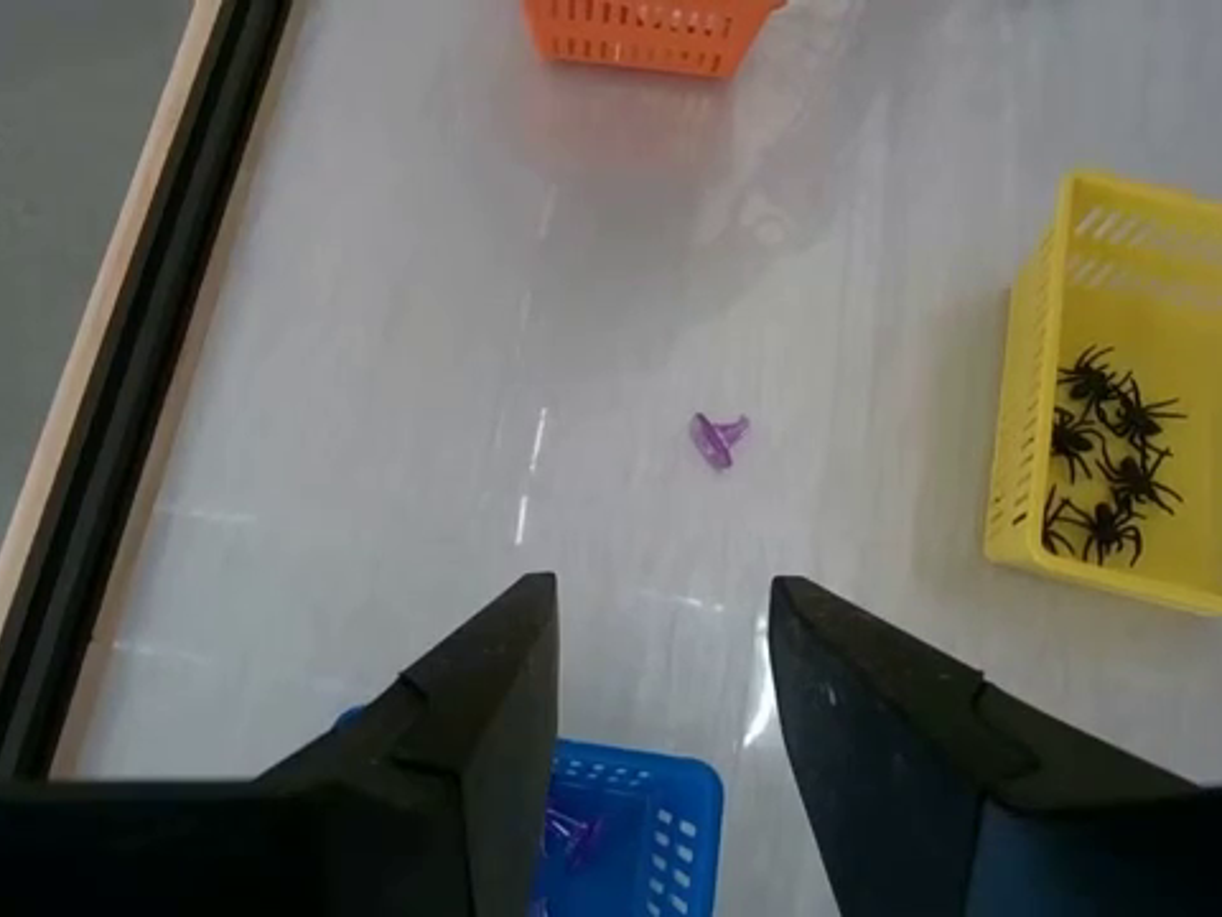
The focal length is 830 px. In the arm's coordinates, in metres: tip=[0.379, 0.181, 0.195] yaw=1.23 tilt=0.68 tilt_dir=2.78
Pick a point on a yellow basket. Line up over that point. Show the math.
Yellow basket: at (1200, 284)
Where the gripper would land: (617, 697)
Error right in the image ~ 0.234 m
Error up in the image ~ 0.156 m
Image right, in the arm's axes = (cos(yaw), sin(yaw)) = (cos(1.23), sin(1.23)) = (0.334, 0.942)
Image up, in the arm's axes = (-sin(yaw), cos(yaw)) = (-0.942, 0.334)
Move = error right * image right + error up * image up = 0.234 * (0.334, 0.942) + 0.156 * (-0.942, 0.334) = (-0.069, 0.273) m
Target = tip + move = (0.379, 0.181) + (-0.069, 0.273) = (0.310, 0.454) m
Length of the move = sqrt((-0.069)**2 + 0.273**2) = 0.282 m
Already lined up (within 0.02 m)? 0.282 >= 0.02, so no
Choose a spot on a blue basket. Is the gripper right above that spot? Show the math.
Blue basket: at (645, 874)
Where the gripper would land: (617, 697)
Error right in the image ~ 0.008 m
Error up in the image ~ -0.056 m
Image right, in the arm's axes = (cos(yaw), sin(yaw)) = (cos(1.23), sin(1.23)) = (0.334, 0.942)
Image up, in the arm's axes = (-sin(yaw), cos(yaw)) = (-0.942, 0.334)
Move = error right * image right + error up * image up = 0.008 * (0.334, 0.942) + (-0.056) * (-0.942, 0.334) = (0.055, -0.011) m
Target = tip + move = (0.379, 0.181) + (0.055, -0.011) = (0.434, 0.170) m
Length of the move = sqrt(0.055**2 + (-0.011)**2) = 0.056 m
Lined up (within 0.02 m)? 0.056 >= 0.02, so no
